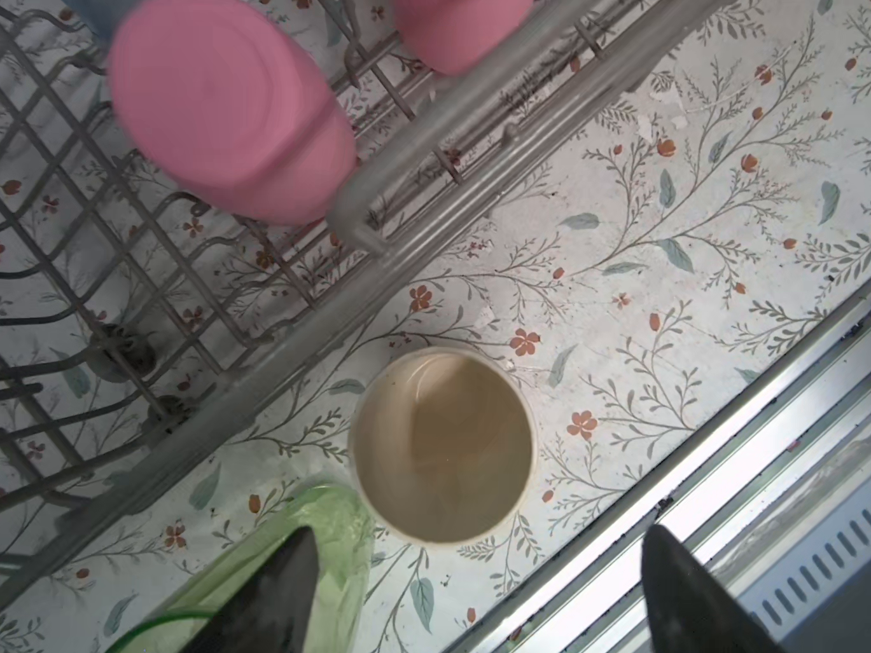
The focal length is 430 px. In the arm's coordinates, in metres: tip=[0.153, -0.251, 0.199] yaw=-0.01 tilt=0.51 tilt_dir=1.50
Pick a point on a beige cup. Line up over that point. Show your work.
Beige cup: at (437, 423)
Going straight down, the gripper lands at: (469, 401)
Offset right in the picture: about -0.021 m
Offset up in the picture: about -0.013 m
Picture right, in the arm's axes = (cos(yaw), sin(yaw)) = (cos(-0.01), sin(-0.01)) = (1.000, -0.010)
Picture up, in the arm's axes = (-sin(yaw), cos(yaw)) = (0.010, 1.000)
Move = offset right * picture right + offset up * picture up = -0.021 * (1.000, -0.010) + (-0.013) * (0.010, 1.000) = (-0.021, -0.013) m
Target = tip + move = (0.153, -0.251) + (-0.021, -0.013) = (0.132, -0.264) m
Length of the move = sqrt((-0.021)^2 + (-0.013)^2) = 0.025 m
Lined up to begin with (within 0.02 m)? 0.025 >= 0.02, so no
